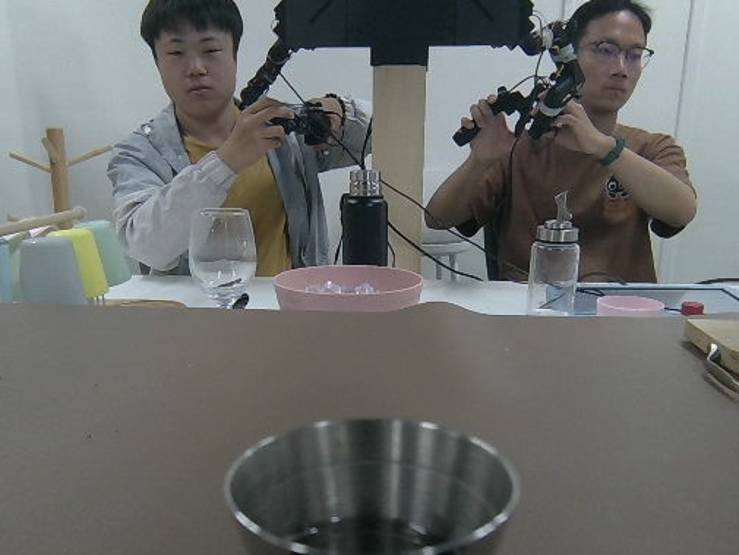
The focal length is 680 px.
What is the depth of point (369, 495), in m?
0.133
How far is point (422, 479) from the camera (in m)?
0.130
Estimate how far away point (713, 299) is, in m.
1.046
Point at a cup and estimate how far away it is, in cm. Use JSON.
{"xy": [372, 520], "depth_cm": 13.3}
